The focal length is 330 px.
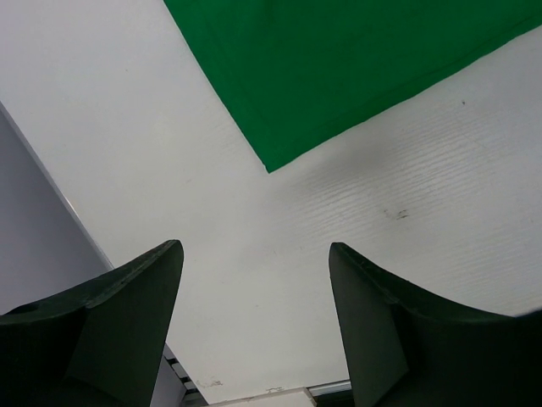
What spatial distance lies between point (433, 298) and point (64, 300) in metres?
0.090

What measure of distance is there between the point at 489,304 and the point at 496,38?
7.29 inches

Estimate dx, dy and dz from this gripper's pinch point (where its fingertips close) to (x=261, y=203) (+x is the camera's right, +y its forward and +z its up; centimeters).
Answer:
(0.0, 12.6, 2.1)

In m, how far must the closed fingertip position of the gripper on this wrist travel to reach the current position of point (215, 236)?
0.156

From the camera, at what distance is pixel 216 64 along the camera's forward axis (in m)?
0.245

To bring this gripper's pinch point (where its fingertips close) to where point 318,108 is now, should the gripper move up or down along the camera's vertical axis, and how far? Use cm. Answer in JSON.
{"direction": "up", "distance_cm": 8.8}

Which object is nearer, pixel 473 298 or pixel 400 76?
pixel 400 76

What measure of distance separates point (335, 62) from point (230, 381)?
331 mm

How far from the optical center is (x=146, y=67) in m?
0.262

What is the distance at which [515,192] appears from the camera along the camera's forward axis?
0.218 m

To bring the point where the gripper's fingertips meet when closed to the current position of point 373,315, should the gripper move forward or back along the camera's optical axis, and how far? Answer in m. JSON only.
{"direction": "back", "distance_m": 0.061}

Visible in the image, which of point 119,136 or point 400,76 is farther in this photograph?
point 119,136

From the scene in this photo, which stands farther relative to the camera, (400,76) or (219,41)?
(219,41)

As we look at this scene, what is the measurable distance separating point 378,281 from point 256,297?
0.228 meters

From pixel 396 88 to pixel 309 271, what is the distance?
15.7 cm

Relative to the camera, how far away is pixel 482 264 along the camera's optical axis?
0.240m

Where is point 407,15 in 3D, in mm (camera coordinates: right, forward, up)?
(86, 200, 118)

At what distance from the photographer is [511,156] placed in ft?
0.696

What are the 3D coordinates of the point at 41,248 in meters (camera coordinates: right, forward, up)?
(-0.240, 0.347, -0.041)

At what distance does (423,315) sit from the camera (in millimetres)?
64

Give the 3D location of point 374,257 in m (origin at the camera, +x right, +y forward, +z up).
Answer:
(0.085, 0.263, -0.038)

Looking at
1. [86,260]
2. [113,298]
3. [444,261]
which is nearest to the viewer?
[113,298]

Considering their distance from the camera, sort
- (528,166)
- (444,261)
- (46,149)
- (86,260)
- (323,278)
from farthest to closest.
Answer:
(86,260) → (46,149) → (323,278) → (444,261) → (528,166)

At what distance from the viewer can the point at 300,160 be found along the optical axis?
0.831 ft

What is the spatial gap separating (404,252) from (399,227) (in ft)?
0.069

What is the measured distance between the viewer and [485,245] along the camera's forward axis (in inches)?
9.27

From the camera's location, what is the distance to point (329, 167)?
249 millimetres
